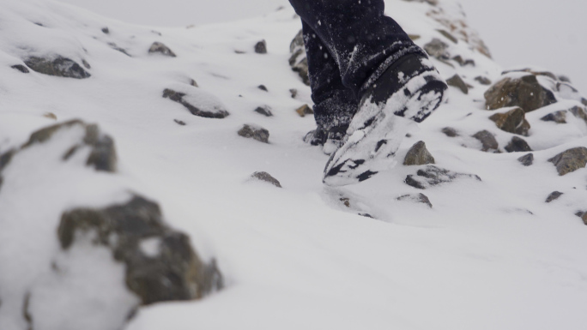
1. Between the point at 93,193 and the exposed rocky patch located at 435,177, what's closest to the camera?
The point at 93,193.
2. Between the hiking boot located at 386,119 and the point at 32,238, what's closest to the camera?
The point at 32,238.
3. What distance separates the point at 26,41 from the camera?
117.7 cm.
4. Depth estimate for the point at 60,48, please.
118.5 cm.
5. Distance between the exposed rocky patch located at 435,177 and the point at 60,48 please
94.6 cm.
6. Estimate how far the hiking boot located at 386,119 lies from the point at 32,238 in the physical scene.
58.4 cm.
